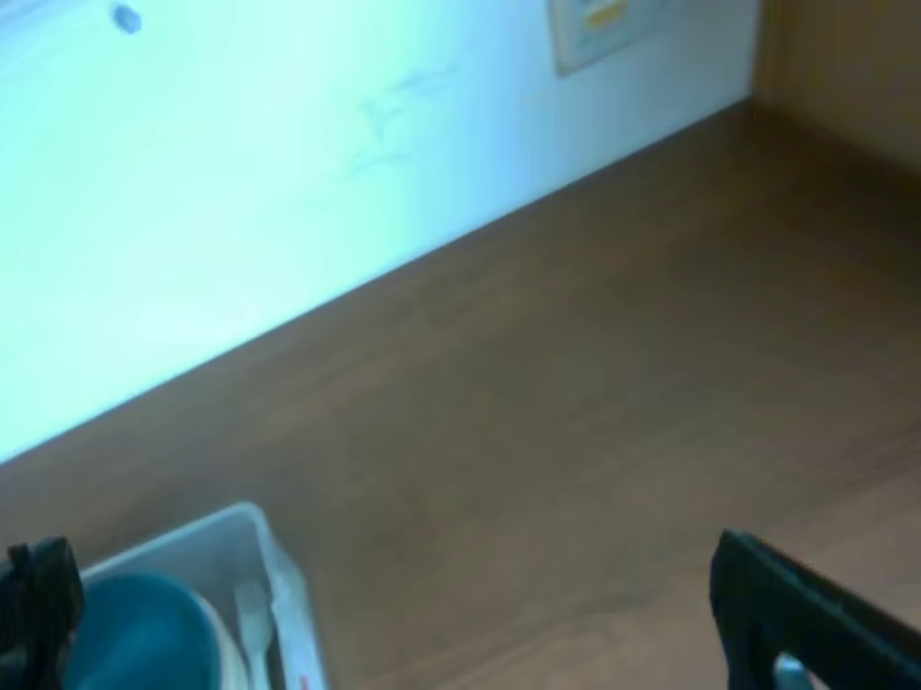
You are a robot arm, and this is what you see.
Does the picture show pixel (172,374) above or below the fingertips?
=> above
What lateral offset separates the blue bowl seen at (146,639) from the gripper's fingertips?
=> 169 millimetres left
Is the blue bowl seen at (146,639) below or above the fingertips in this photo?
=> below
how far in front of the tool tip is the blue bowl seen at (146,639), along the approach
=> 244 millimetres
